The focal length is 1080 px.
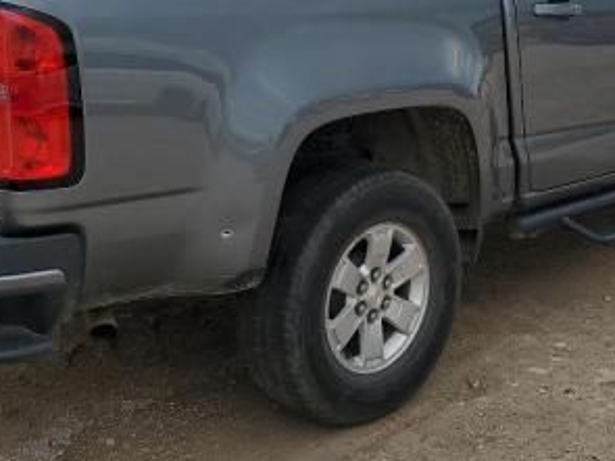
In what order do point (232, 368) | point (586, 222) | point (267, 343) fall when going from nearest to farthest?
point (267, 343), point (232, 368), point (586, 222)

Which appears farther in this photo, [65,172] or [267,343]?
[267,343]

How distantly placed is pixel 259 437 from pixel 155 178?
111 centimetres

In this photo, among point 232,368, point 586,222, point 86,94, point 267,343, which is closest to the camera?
point 86,94

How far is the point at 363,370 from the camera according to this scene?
3512 millimetres

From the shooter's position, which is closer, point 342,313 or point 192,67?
point 192,67

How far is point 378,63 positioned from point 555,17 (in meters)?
0.94

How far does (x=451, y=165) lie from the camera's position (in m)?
3.82

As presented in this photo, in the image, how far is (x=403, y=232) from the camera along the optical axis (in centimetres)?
349

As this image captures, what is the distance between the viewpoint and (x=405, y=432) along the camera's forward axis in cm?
355

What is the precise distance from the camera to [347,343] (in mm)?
3443

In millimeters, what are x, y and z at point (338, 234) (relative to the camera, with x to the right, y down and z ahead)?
(94, 11, 3239)

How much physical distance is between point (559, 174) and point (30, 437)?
2110mm

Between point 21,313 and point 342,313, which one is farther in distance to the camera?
point 342,313

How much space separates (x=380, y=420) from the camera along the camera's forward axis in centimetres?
362

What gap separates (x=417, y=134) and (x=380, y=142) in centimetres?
14

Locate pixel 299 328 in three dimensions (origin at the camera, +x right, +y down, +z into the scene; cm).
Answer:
(-2, 29, 323)

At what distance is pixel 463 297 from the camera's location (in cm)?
472

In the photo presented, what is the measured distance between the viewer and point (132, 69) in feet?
8.86

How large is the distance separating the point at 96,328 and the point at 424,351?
1.07 m

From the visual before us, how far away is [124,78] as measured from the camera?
106 inches

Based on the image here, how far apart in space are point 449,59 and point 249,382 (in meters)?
1.35

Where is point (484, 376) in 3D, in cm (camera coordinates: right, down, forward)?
(64, 52, 394)
